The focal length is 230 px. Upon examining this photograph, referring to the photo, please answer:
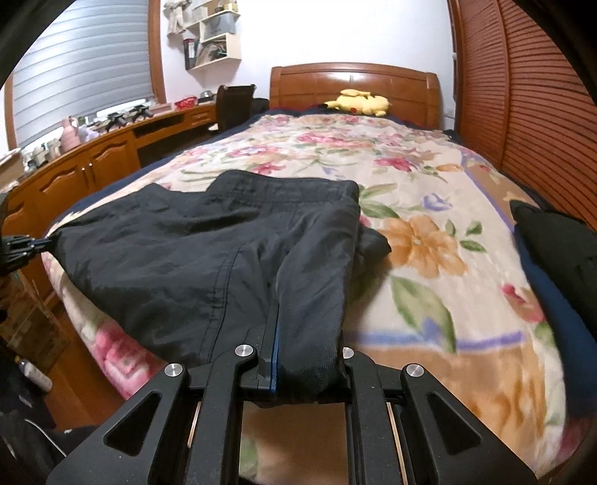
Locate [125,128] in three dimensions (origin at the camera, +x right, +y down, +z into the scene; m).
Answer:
(-1.052, -0.753, 1.022)

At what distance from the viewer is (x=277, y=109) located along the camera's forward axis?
1679 millimetres

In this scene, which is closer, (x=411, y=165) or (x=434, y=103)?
(x=411, y=165)

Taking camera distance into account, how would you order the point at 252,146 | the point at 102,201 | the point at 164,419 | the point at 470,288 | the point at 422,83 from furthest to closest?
1. the point at 422,83
2. the point at 252,146
3. the point at 102,201
4. the point at 470,288
5. the point at 164,419

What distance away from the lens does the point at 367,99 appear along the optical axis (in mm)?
1373

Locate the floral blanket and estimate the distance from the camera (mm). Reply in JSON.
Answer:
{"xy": [429, 209], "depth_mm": 385}

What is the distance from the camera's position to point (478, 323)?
0.175 metres

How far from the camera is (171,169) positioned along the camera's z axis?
75.4cm

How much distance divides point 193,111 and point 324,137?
1.249 metres

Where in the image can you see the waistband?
(284, 187)

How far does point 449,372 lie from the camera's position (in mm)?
139

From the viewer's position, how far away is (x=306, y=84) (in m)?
1.613

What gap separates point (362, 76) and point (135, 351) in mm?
2083

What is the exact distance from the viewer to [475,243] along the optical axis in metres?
0.290

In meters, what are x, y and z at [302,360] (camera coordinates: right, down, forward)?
(0.004, 0.045, 0.083)

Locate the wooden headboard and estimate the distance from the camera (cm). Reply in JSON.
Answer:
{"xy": [355, 86], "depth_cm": 148.0}

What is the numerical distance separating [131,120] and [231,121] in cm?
78.6

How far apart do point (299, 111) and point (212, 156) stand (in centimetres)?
109.7

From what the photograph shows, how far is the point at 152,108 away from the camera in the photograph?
144.3 cm

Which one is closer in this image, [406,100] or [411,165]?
[411,165]
